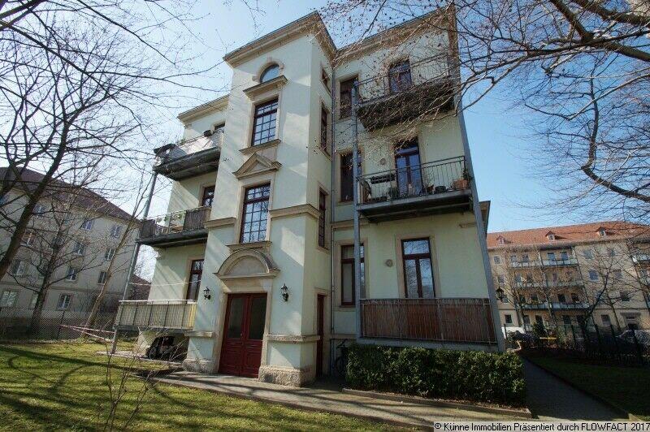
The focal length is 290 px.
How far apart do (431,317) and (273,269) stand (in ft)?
16.5

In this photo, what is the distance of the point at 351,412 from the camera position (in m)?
6.14

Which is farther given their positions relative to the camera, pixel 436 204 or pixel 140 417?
pixel 436 204

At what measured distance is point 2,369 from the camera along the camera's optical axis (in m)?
8.63

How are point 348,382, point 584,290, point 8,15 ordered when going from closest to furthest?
point 8,15, point 348,382, point 584,290

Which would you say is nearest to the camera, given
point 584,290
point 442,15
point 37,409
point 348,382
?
point 442,15

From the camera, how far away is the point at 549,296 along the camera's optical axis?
3669cm

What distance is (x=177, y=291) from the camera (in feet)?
44.2

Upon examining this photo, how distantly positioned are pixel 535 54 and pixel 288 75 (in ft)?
34.1

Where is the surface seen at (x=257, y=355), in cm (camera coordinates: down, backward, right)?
(455, -956, -222)

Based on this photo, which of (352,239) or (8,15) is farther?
(352,239)

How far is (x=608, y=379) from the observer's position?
994cm

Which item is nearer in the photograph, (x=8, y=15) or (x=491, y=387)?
(x=8, y=15)

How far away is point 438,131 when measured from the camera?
36.0 feet

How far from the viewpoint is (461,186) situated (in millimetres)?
9086

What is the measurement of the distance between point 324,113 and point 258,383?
35.9 ft

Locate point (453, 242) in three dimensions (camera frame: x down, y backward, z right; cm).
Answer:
(87, -959, 422)

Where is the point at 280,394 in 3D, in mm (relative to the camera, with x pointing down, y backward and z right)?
(4601, -7551, -1142)

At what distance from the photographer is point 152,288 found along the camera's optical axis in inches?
557

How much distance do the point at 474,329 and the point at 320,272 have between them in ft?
16.7

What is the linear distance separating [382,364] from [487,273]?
3813 millimetres

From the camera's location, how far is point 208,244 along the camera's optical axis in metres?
11.7

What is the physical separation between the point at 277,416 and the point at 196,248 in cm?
973
